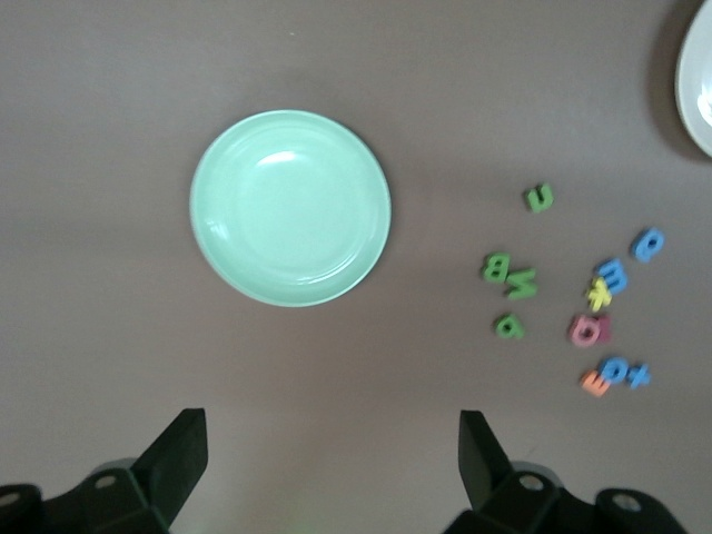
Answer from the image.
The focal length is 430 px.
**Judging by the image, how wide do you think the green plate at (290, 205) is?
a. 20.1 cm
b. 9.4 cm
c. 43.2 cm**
a

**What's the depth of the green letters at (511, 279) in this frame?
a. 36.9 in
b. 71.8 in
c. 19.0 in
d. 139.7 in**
c

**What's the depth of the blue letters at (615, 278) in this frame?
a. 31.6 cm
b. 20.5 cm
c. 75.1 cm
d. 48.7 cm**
d

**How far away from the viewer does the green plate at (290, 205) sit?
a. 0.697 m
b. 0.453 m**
b

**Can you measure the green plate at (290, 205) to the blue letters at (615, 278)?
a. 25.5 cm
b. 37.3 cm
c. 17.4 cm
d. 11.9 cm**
b

